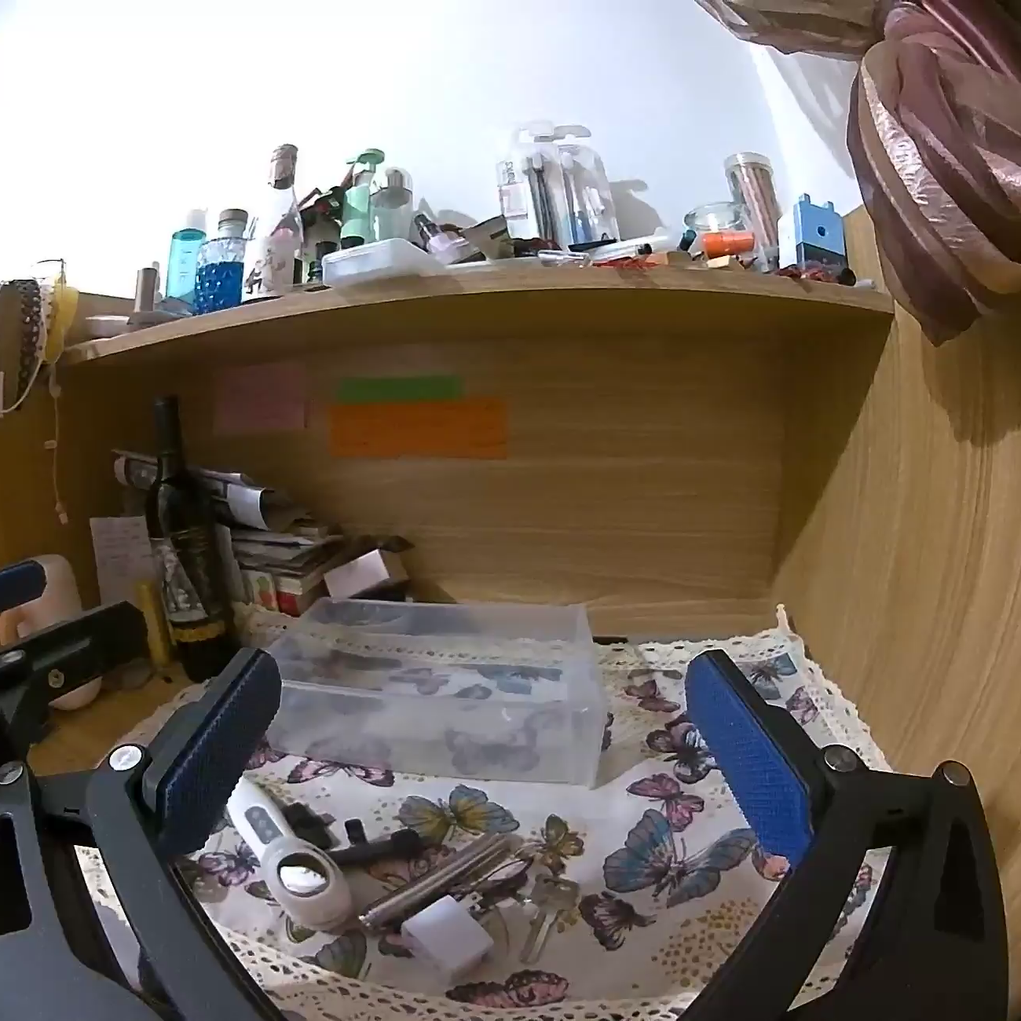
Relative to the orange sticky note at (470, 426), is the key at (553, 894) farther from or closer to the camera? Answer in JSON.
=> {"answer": "closer"}
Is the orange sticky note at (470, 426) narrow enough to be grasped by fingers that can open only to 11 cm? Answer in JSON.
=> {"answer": true}
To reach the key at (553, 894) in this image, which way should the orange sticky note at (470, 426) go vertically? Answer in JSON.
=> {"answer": "down"}
